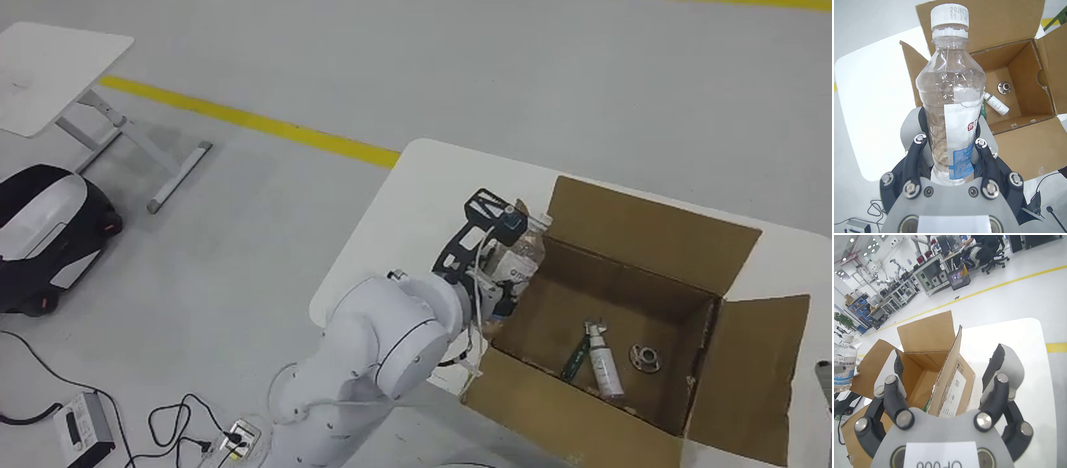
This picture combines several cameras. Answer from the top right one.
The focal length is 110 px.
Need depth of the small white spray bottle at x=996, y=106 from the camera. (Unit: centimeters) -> approx. 41.4cm
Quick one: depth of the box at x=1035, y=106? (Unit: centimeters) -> approx. 33.5cm
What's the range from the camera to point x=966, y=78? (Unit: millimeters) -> approx. 82mm
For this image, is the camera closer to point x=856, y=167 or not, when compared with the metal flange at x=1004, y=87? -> no
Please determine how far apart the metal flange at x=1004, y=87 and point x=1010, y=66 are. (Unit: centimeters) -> approx. 8.7cm
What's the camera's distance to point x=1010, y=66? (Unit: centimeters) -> approx. 41.2cm
